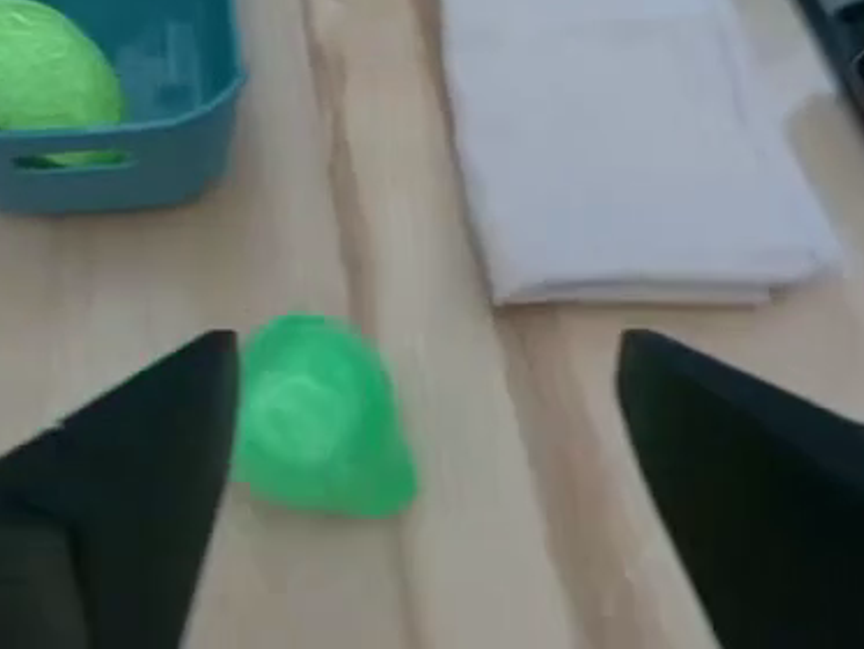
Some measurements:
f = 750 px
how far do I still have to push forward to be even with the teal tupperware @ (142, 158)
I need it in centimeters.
11.1 cm

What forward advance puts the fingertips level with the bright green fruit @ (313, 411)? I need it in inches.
2.4 in

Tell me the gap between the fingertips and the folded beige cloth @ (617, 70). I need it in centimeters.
22.5 cm

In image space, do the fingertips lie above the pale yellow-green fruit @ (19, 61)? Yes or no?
no

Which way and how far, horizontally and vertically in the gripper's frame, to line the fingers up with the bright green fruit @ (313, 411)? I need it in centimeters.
left 2.3 cm; down 4.7 cm

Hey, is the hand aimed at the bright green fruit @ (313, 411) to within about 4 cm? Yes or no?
no

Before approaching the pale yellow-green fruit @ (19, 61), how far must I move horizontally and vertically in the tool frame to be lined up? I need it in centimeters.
left 11.1 cm; up 3.0 cm

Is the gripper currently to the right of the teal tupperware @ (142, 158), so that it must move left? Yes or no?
yes

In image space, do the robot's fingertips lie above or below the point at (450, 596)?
above

